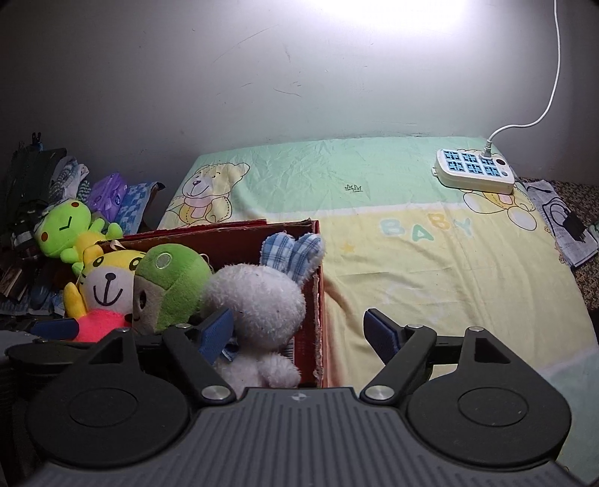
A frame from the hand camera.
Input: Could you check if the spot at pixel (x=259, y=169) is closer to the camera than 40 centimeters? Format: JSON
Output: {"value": false}
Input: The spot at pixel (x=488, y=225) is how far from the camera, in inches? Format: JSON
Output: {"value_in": 15.9}
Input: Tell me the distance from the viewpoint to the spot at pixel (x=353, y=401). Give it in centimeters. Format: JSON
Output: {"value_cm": 5.4}
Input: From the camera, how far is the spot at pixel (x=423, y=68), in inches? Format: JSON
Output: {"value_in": 19.1}
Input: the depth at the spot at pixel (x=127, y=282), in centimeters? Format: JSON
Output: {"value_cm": 25.3}
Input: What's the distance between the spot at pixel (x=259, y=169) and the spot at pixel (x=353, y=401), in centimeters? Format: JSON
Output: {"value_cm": 57.3}
